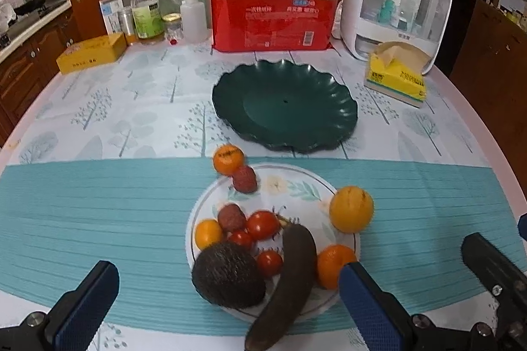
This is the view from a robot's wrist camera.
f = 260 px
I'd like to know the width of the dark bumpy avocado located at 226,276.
5.7 cm, roughly.
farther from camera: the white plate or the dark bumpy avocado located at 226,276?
The white plate is the farther one.
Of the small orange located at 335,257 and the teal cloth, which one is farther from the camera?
Probably the teal cloth.
